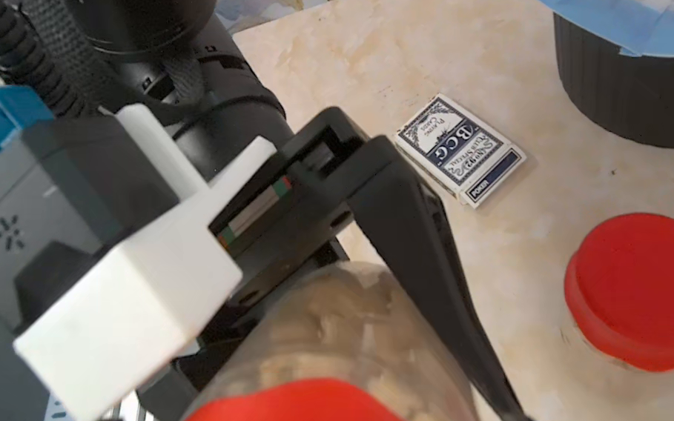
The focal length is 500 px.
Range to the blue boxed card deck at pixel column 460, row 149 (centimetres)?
From the viewpoint of this photo, the blue boxed card deck at pixel column 460, row 149 is 45.5 cm away.
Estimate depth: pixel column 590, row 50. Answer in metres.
The z-distance from the camera to pixel column 590, row 50 is 0.375 m.
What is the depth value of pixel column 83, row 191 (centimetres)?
Pixel column 83, row 191 sits 7.9 cm from the camera.
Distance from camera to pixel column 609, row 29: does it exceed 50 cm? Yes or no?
No.
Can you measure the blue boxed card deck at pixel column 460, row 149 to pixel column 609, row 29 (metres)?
Measured in 3D, the distance from the blue boxed card deck at pixel column 460, row 149 to pixel column 609, row 29 is 0.175 m.
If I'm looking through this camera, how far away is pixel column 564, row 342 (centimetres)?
Looking through the camera, pixel column 564, row 342 is about 37.9 cm away.
